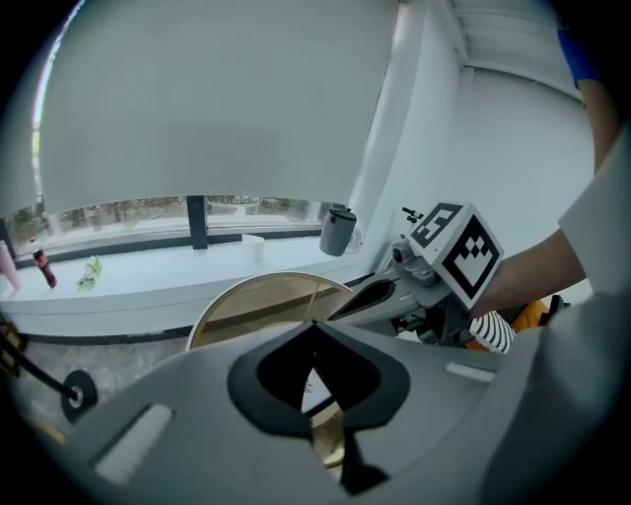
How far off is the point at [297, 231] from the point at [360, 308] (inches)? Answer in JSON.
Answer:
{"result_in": 37.3}
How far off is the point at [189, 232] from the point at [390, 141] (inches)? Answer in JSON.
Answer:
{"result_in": 51.8}
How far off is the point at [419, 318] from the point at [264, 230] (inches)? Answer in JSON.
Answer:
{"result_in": 37.1}
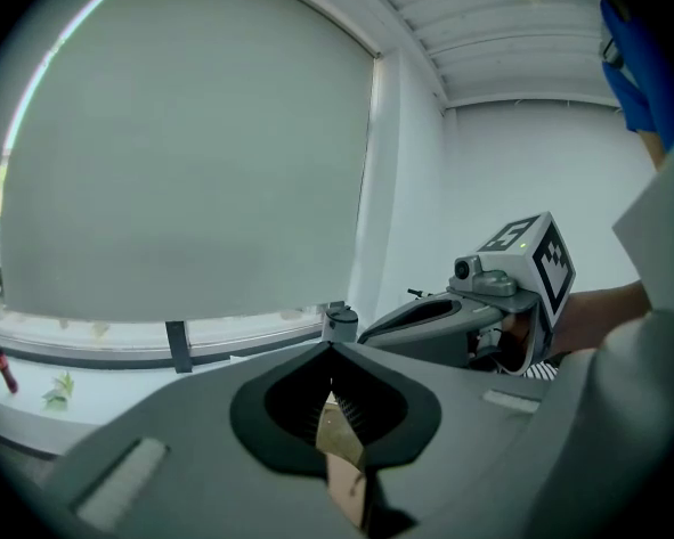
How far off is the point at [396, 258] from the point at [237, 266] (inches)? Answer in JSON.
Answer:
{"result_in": 35.3}
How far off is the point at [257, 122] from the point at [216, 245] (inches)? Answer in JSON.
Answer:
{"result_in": 21.7}
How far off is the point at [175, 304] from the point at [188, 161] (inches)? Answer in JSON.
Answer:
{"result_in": 21.1}
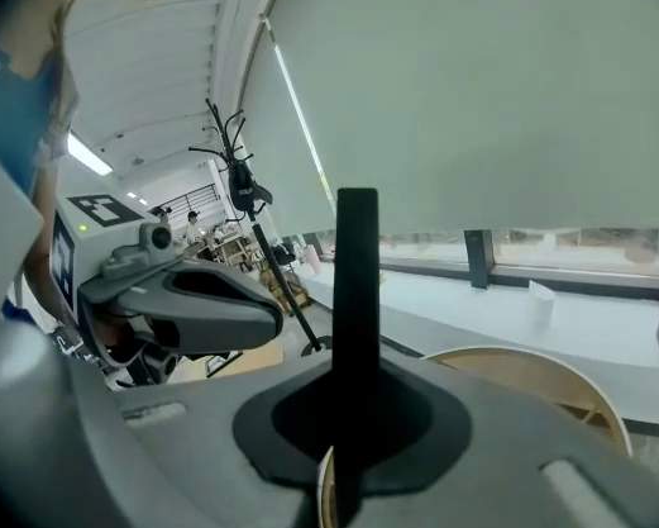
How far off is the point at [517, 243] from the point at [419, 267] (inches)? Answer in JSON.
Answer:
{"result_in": 21.3}
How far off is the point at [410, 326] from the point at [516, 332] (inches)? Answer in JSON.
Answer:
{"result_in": 18.6}
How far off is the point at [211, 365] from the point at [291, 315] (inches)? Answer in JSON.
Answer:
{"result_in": 50.6}
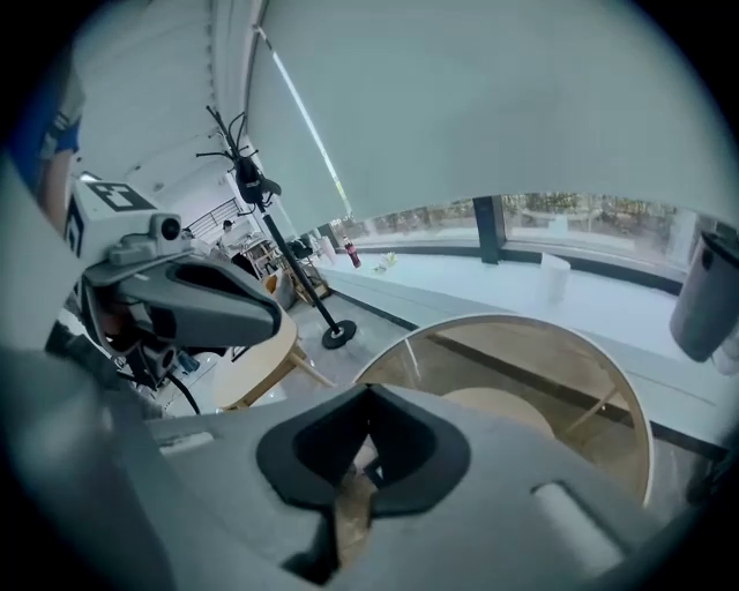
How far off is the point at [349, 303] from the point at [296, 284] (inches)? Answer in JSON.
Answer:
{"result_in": 44.6}
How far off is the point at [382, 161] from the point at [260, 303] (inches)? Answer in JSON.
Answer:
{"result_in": 35.9}
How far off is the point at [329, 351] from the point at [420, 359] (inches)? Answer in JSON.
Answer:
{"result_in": 39.6}
